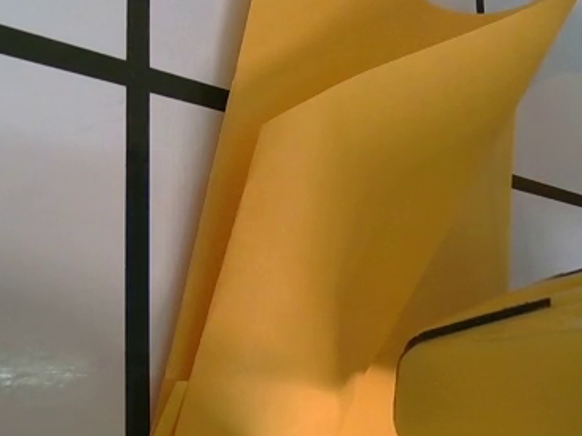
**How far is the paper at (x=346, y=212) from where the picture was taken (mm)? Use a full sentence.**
Measured from the camera, the paper at (x=346, y=212) is 115 mm away.

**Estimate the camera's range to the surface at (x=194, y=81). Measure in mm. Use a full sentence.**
As far as I can tell, the surface at (x=194, y=81) is 102 mm from the camera.

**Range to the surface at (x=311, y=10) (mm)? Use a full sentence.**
From the viewpoint of this photo, the surface at (x=311, y=10) is 121 mm away.

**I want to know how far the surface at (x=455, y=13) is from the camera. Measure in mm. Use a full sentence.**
Relative to the camera, the surface at (x=455, y=13) sits at a depth of 157 mm.

